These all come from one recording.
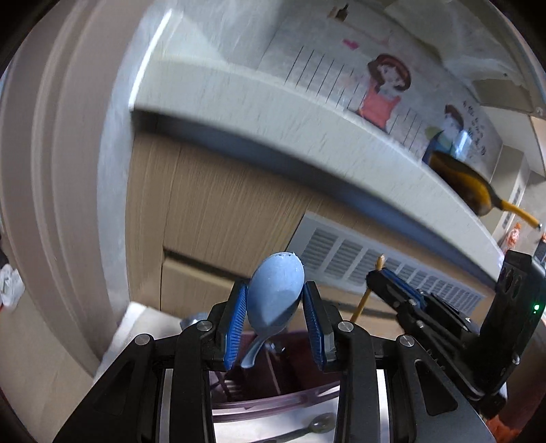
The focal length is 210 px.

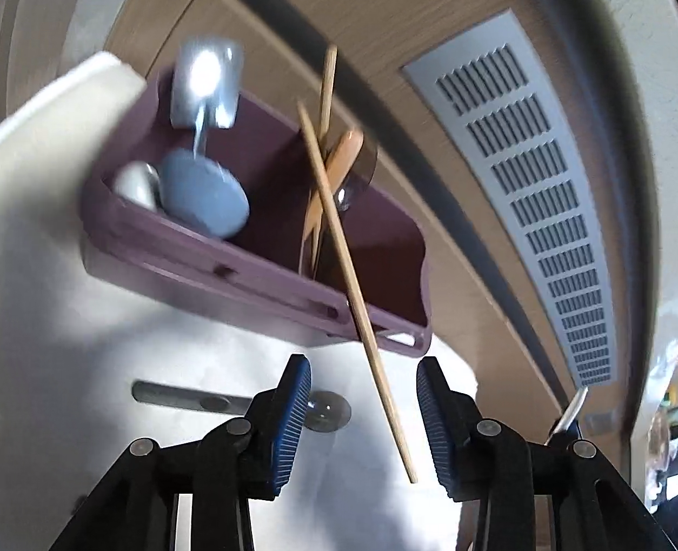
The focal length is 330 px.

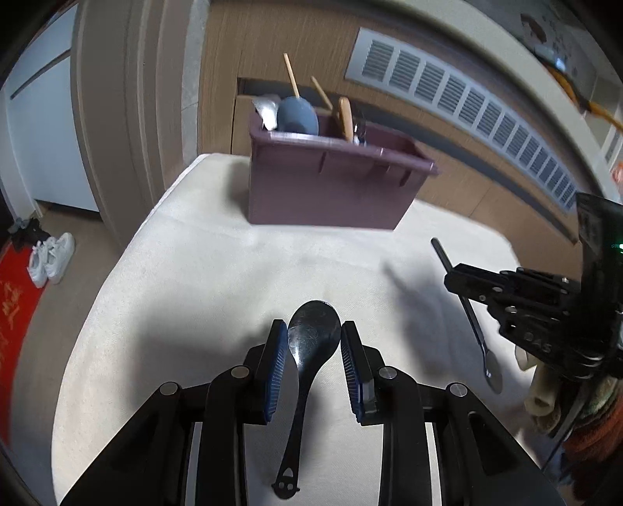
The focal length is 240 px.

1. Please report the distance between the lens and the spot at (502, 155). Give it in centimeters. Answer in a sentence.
The depth is 26.9 cm.
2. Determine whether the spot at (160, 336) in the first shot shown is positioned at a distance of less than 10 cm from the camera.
no
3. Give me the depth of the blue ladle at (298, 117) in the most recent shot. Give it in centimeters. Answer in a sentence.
The blue ladle at (298, 117) in the most recent shot sits about 15.6 cm away.
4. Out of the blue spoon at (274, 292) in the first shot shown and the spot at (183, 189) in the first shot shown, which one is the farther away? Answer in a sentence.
The spot at (183, 189) in the first shot shown is more distant.
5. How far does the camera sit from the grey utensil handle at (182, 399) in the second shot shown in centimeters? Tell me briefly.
17.2 cm.
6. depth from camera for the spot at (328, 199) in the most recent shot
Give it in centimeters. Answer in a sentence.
That's 22.6 cm.
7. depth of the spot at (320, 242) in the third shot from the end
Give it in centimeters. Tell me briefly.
About 23.0 cm from the camera.
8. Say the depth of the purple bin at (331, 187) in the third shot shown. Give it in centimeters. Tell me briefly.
Estimated at 21.4 cm.
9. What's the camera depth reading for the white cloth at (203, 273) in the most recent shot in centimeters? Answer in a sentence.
It's roughly 18.6 cm from the lens.
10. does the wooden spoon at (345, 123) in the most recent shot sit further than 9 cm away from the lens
yes
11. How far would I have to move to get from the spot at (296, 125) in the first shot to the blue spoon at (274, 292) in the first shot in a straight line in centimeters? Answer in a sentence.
It's about 12.6 cm.
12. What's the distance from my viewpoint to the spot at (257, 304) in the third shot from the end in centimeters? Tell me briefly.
11.0 cm.
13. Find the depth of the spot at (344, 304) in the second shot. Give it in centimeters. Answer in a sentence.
That's 14.3 cm.
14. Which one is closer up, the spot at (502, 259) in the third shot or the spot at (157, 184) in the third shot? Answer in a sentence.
Pretty sure it's the spot at (157, 184) in the third shot.
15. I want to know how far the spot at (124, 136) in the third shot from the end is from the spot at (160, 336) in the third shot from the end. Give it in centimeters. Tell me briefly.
approx 25.4 cm
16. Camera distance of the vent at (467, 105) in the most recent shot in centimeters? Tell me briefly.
Approximately 22.8 cm.
